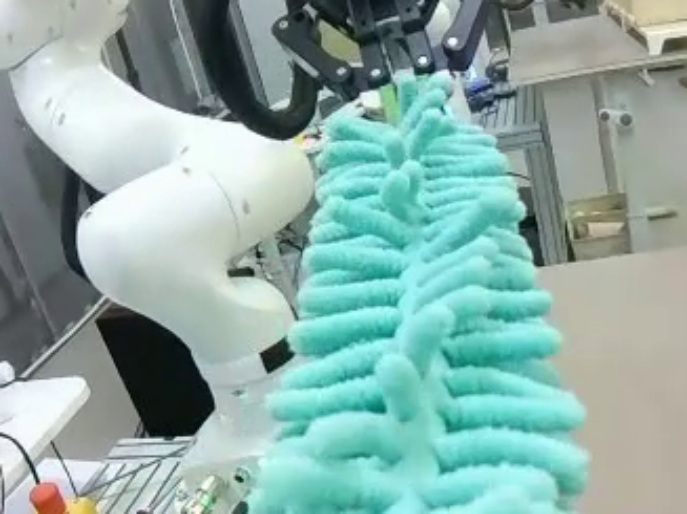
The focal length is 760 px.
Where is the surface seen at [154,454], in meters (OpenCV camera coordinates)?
(-0.263, 0.270, 0.999)

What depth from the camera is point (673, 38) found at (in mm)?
1785

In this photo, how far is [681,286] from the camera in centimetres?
74.7

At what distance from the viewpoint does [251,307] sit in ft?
2.354

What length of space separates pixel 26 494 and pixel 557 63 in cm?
168.8

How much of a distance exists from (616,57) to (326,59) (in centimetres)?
171.9

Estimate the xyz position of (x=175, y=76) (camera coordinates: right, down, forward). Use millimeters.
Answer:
(-1166, -1251, 5055)

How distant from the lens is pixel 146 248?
0.625m

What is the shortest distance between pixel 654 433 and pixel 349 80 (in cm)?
36.5

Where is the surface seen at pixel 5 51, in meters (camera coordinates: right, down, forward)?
(-0.348, -0.213, 0.706)

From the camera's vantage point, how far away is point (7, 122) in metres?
3.620

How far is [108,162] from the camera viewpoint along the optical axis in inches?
28.34

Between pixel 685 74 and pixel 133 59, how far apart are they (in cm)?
374.5

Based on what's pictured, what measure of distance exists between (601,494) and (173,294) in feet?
1.292

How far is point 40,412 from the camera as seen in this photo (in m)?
0.960

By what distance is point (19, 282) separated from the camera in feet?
11.879

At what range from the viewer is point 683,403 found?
0.571 m

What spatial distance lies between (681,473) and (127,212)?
19.38 inches
